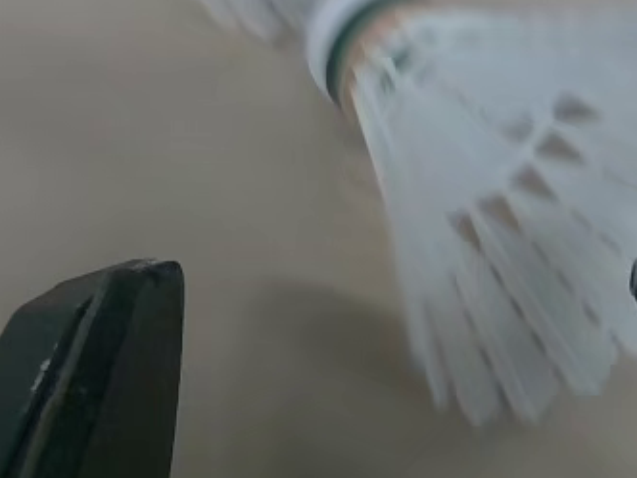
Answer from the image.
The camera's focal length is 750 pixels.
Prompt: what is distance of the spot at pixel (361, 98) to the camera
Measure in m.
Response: 0.124 meters from the camera.

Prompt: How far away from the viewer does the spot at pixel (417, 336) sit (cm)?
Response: Its depth is about 11.6 centimeters.

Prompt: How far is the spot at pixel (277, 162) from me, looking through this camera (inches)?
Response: That's 5.4 inches.

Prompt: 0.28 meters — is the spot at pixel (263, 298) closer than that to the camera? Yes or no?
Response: yes

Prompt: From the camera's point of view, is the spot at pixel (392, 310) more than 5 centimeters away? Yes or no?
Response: yes

